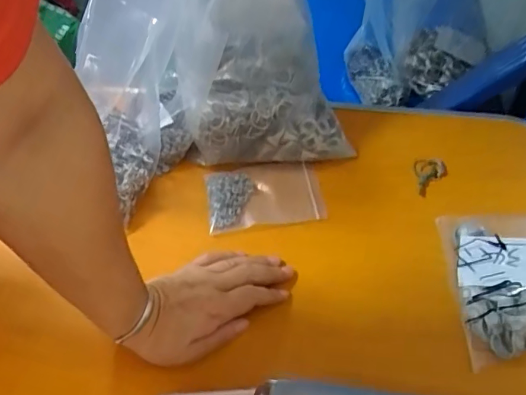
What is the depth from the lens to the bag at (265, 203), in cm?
49.6
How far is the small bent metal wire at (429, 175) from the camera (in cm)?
49.5
